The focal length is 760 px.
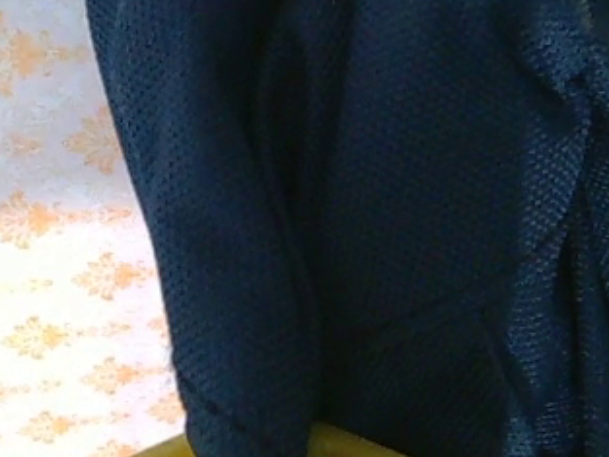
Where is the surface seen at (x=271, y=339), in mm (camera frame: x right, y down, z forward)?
(-3, 11, 75)

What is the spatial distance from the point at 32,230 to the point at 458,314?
0.52 metres

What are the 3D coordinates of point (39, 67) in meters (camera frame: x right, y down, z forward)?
(-0.165, -0.101, 0.462)

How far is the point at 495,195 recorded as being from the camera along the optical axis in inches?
3.58

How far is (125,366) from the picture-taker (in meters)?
0.72

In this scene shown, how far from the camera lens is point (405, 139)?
3.52 inches

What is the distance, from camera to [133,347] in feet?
2.29

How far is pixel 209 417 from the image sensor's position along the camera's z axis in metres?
0.07

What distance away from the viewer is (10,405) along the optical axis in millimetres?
710

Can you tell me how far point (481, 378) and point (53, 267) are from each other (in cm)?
54.8

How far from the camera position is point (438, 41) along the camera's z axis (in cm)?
8.9

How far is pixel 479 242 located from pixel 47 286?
0.57 m

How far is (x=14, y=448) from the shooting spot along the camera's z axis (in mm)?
763

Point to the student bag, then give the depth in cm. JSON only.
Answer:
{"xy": [427, 107], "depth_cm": 8.9}
